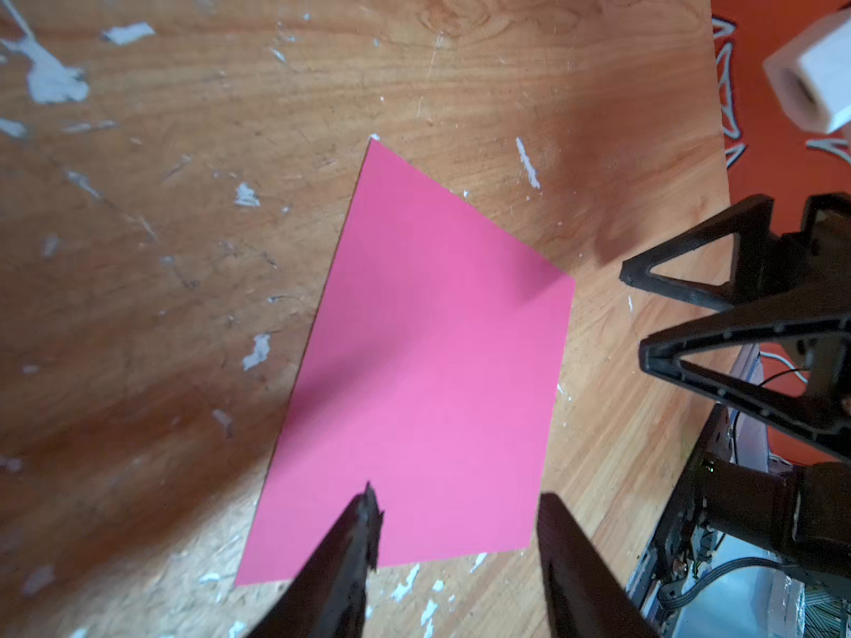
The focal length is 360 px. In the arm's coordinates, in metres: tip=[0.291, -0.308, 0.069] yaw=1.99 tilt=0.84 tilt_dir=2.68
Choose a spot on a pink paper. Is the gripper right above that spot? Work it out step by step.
Pink paper: at (422, 404)
Going straight down, the gripper lands at: (365, 461)
Offset right in the image ≈ 0.026 m
Offset up in the image ≈ 0.016 m
Image right, in the arm's axes = (cos(yaw), sin(yaw)) = (cos(1.99), sin(1.99)) = (-0.407, 0.913)
Image up, in the arm's axes = (-sin(yaw), cos(yaw)) = (-0.913, -0.407)
Move = offset right * image right + offset up * image up = 0.026 * (-0.407, 0.913) + 0.016 * (-0.913, -0.407) = (-0.025, 0.017) m
Goal = tip + move = (0.291, -0.308) + (-0.025, 0.017) = (0.266, -0.291) m
Length of the move = sqrt((-0.025)^2 + 0.017^2) = 0.030 m
Lined up (within 0.02 m)? 0.030 >= 0.02, so no
